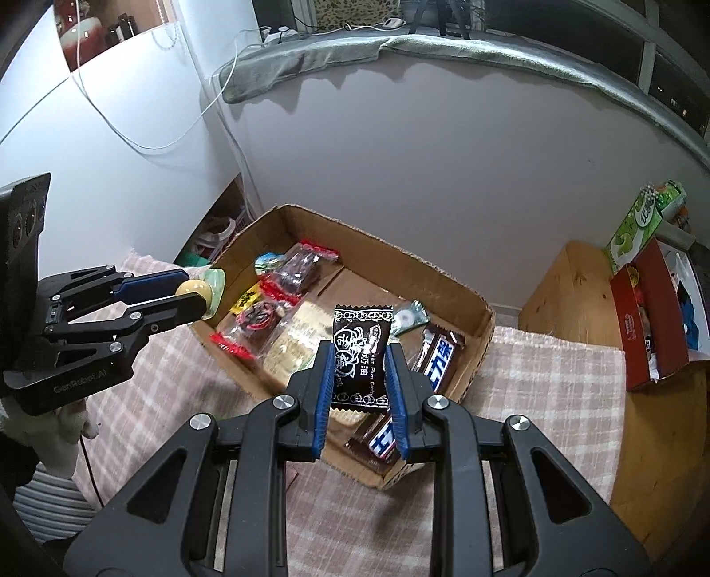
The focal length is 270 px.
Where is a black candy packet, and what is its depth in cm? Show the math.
Location: (360, 329)
Edges: (358, 410), (364, 306)
Apparent span = √((364 - 358)² + (410 - 306)²) = 104 px
Actual span ≈ 4.8 cm
Distance from the camera = focal length × actual span / apparent span = 270 × 4.8 / 104 = 12.5 cm
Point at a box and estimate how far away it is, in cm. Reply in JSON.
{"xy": [373, 271], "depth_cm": 27.9}
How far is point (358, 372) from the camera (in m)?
0.115
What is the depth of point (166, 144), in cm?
44.6
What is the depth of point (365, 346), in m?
0.118
